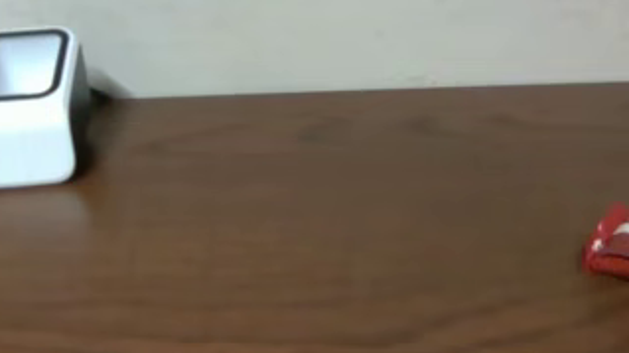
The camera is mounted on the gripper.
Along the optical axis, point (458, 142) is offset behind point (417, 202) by 73 millimeters.
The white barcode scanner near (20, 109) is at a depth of 451 millimeters.
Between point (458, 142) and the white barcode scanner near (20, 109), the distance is 333 millimeters.
